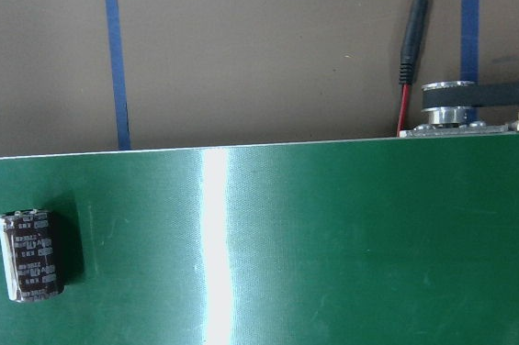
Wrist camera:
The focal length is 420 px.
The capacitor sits 25 centimetres from the camera.
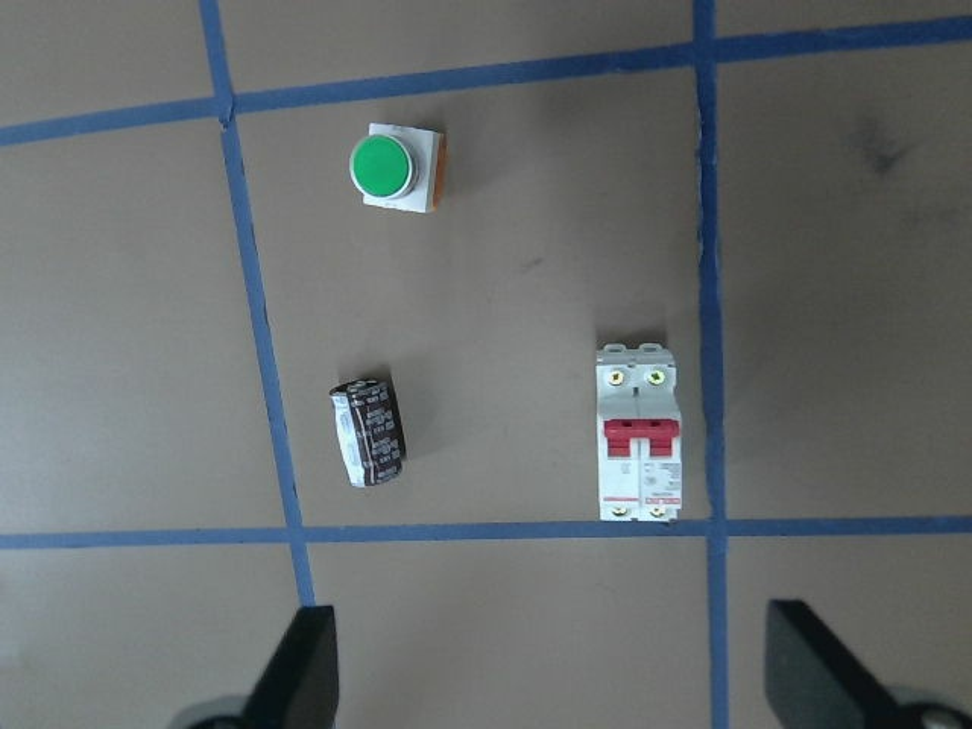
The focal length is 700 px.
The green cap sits 29 centimetres from the camera.
